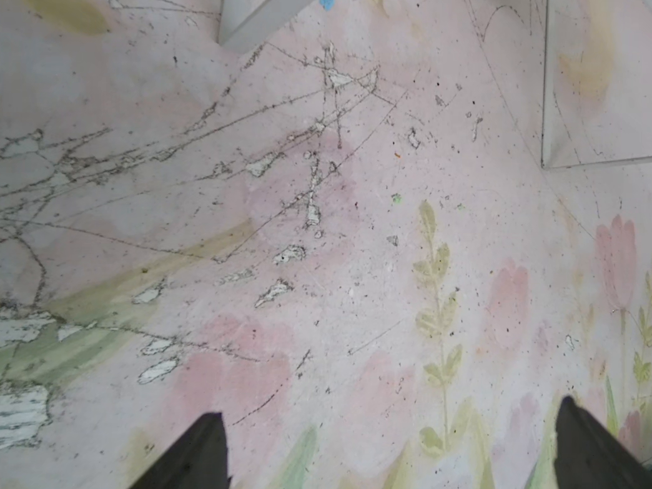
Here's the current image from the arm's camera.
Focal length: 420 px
Report the depth value at point 109,45.
Answer:
About 0.181 m.
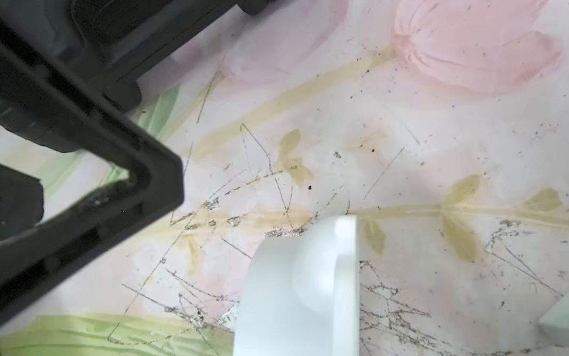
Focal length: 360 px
Report the depth value at point 142,99.
Answer:
About 0.282 m.
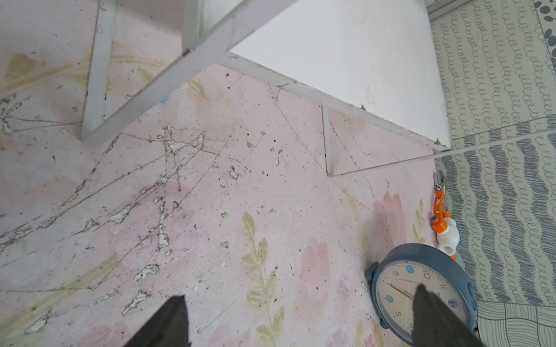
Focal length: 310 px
Report the depth value at point 136,197.
Answer:
About 0.253 m.
